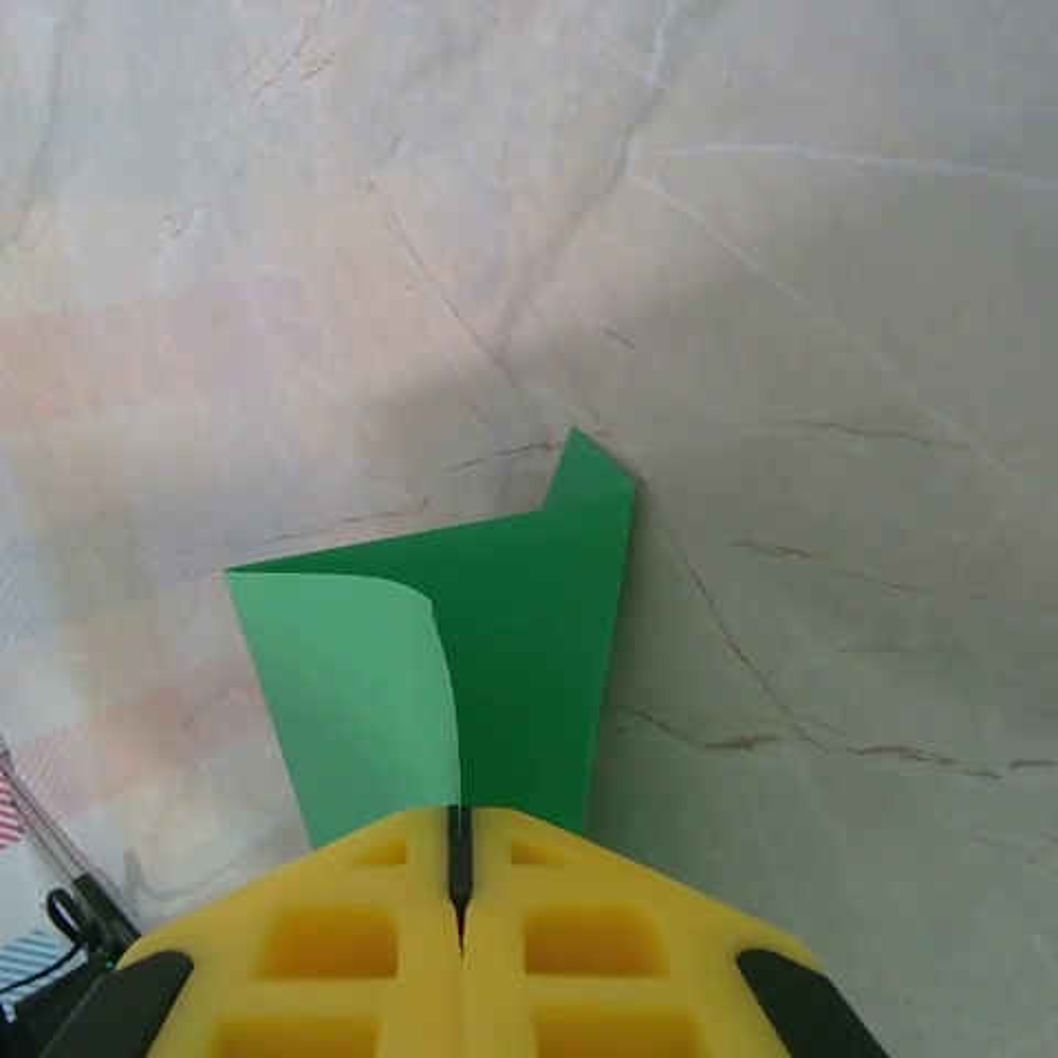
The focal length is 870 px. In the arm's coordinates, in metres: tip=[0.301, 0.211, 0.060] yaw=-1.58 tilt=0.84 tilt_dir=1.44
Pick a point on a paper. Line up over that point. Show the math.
Paper: pixel (519, 585)
Spot straight below the gripper: (728, 683)
Error right in the picture ≈ -0.019 m
Error up in the picture ≈ 0.017 m
Picture right, in the arm's axes = (cos(yaw), sin(yaw)) = (cos(-1.58), sin(-1.58)) = (-0.009, -1.000)
Picture up, in the arm's axes = (-sin(yaw), cos(yaw)) = (1.000, -0.009)
Move = error right × picture right + error up × picture up = -0.019 × (-0.009, -1.000) + 0.017 × (1.000, -0.009) = (0.017, 0.019) m
Goal = tip + move = (0.301, 0.211) + (0.017, 0.019) = (0.318, 0.230) m
Distance to move = √(0.017² + 0.019²) = 0.025 m
Lined up to begin with (within 0.02 m)? 0.025 ≥ 0.02, so no
